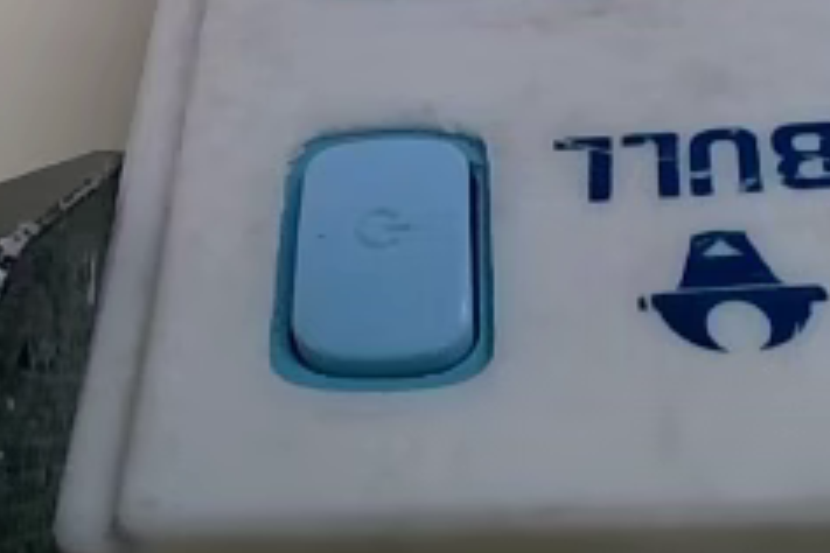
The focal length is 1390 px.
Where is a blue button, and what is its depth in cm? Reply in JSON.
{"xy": [390, 201], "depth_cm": 8.5}
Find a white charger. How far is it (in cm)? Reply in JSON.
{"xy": [576, 390], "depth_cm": 7.6}
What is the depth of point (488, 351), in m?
0.078
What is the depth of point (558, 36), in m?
0.096
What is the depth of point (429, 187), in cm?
8.5
